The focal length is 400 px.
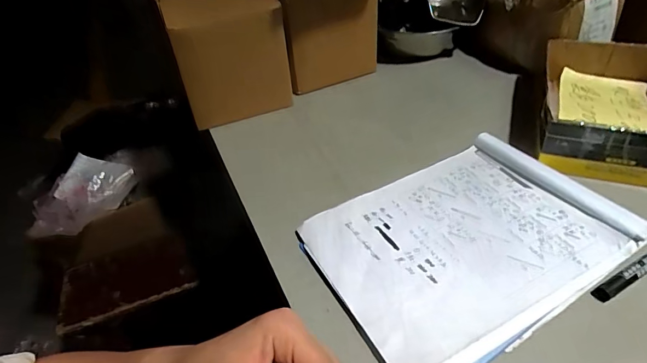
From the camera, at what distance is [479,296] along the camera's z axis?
37.9 cm

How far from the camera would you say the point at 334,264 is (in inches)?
16.82

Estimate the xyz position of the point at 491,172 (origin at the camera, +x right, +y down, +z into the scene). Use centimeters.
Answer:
(21.4, -1.1, 50.8)

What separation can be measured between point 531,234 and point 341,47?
586mm

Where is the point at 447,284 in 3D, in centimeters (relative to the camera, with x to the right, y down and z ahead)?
(12.3, 10.2, 39.5)

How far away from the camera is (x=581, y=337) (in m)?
0.353

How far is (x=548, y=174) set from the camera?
0.488m

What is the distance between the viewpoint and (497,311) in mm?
366

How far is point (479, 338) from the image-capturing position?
1.150ft

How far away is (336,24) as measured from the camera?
0.774 m

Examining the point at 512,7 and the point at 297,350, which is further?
the point at 512,7

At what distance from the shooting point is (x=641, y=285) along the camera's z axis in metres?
0.379

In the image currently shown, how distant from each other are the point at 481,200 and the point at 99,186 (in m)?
0.809

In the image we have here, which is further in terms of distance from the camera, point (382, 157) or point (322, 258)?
point (382, 157)

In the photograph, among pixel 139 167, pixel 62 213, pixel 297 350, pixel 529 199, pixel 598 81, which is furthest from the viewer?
pixel 139 167

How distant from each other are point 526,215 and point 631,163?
0.479 ft

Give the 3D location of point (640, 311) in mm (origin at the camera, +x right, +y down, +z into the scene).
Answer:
(289, 119, 365)

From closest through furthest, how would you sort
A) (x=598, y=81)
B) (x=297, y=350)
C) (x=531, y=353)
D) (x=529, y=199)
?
(x=297, y=350), (x=531, y=353), (x=529, y=199), (x=598, y=81)

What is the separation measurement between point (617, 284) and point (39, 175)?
2236mm

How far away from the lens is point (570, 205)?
452 mm

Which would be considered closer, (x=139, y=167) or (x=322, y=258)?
(x=322, y=258)

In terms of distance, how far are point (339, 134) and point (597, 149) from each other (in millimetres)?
433

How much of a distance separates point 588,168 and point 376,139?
384mm
